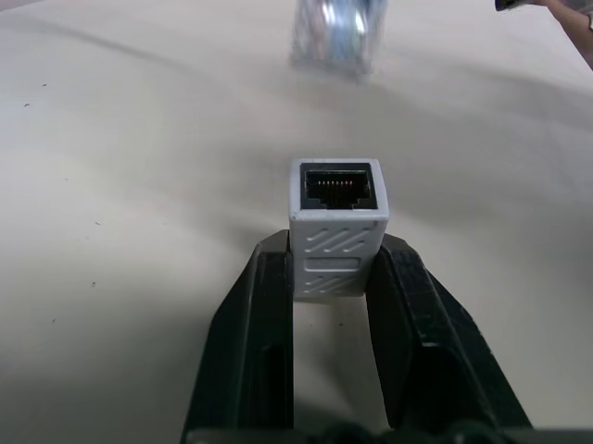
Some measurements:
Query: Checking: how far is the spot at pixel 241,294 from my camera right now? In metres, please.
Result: 0.072 metres from the camera.
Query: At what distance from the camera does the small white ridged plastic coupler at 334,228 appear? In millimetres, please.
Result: It's about 77 millimetres away.
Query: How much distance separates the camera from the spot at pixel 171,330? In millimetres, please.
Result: Maybe 93 millimetres.
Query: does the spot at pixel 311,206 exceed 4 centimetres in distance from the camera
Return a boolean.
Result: true
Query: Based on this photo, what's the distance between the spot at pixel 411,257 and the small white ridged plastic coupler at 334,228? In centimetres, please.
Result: Around 1.9 centimetres, point to point.
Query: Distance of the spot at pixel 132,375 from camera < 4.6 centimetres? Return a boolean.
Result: false
